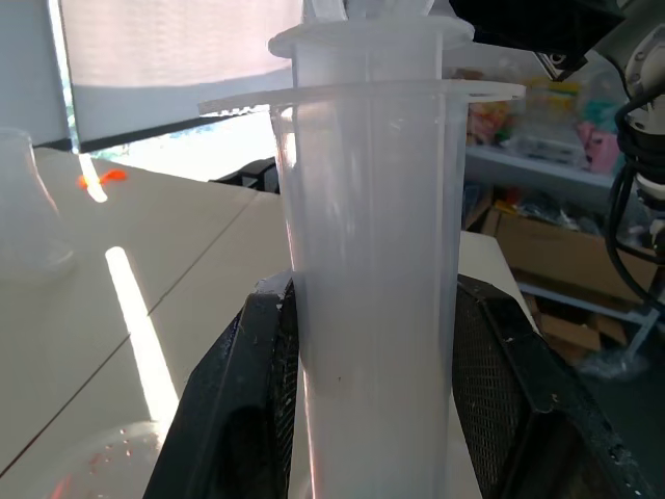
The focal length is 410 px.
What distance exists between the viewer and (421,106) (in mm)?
71

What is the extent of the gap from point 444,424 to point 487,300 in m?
0.04

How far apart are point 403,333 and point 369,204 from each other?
27mm

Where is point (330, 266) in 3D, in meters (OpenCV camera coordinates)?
(0.000, 0.003, 0.082)

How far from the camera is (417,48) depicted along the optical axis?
7.2cm

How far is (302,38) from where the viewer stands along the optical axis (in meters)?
0.07

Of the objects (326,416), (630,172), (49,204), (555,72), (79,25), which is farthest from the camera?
(79,25)

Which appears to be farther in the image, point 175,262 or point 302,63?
point 175,262

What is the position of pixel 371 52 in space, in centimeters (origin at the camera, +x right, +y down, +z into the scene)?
(0.7, -3.5, 7.1)

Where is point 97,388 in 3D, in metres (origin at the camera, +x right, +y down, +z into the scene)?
(-0.180, 0.105, 0.310)

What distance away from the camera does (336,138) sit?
0.07m

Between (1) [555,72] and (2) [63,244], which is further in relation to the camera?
(2) [63,244]

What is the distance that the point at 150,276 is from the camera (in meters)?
0.43

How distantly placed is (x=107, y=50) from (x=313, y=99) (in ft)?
3.72

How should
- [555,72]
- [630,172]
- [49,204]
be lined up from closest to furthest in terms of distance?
[555,72]
[630,172]
[49,204]

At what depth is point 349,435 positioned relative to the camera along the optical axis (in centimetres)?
9.4

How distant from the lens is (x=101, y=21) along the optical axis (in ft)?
3.04

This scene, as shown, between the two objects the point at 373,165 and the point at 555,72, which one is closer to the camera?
the point at 373,165

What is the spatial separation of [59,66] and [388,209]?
1075 millimetres

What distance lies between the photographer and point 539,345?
0.214 feet

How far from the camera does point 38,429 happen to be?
0.901 feet

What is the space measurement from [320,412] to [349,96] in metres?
0.07
